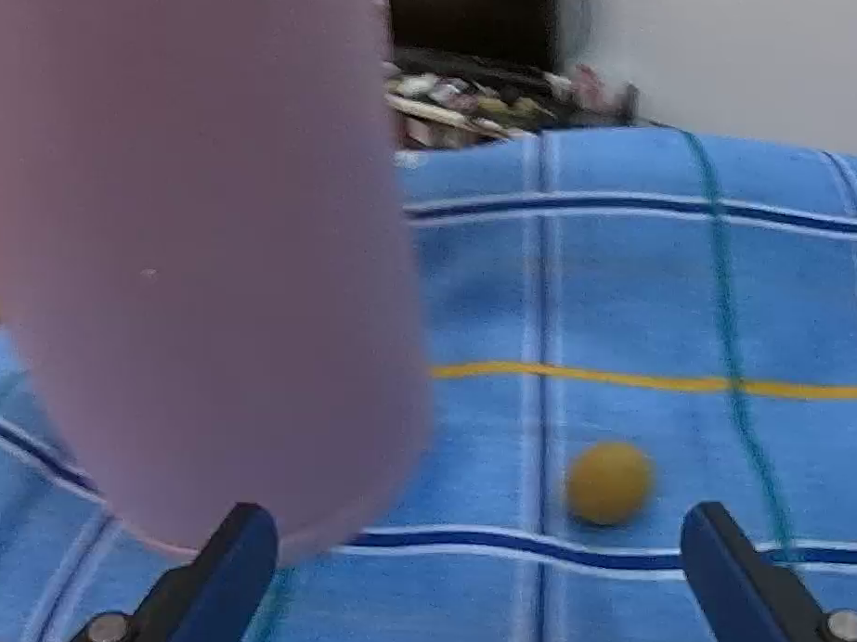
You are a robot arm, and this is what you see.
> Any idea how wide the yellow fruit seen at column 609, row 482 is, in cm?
about 2.6 centimeters
